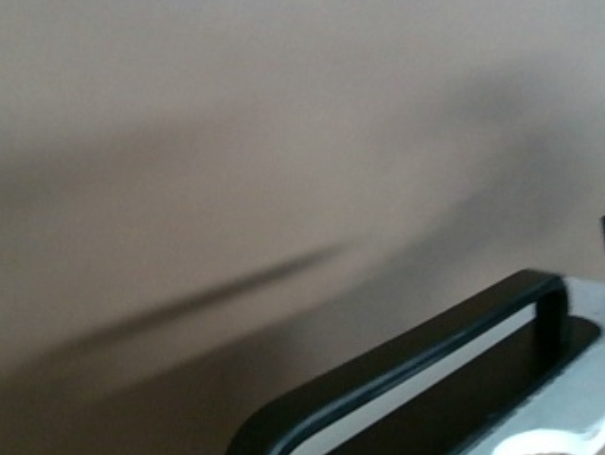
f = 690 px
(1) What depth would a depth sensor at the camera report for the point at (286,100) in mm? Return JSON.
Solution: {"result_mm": 358}
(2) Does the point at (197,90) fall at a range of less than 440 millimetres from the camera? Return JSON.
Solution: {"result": true}
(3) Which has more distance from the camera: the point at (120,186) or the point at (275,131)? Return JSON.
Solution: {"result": "point at (275,131)"}
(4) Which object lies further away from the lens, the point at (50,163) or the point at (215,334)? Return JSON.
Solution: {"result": "point at (215,334)"}
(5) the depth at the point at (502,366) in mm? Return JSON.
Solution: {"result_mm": 251}
